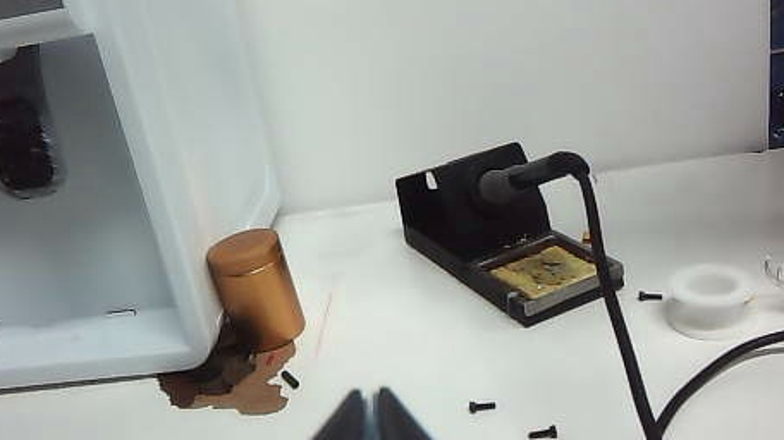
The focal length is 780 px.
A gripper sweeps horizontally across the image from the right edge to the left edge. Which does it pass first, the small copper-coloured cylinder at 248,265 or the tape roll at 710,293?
the tape roll
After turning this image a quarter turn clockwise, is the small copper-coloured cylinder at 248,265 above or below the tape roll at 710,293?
above
